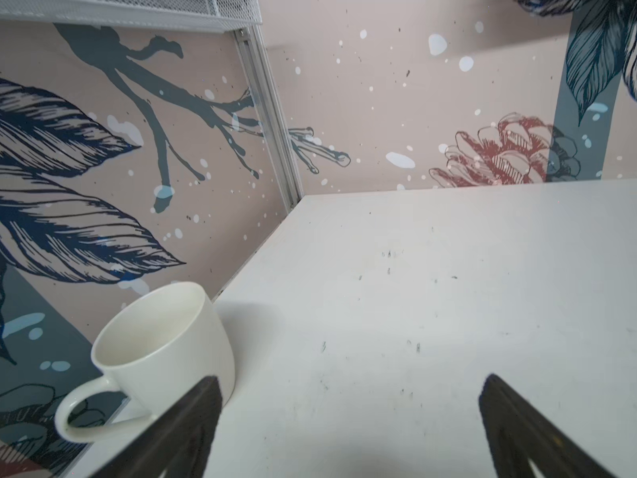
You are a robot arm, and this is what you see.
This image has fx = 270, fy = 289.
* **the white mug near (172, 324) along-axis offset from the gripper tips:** 12.8 cm.
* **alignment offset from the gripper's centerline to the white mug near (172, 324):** 16.5 cm to the left and 9.8 cm down.
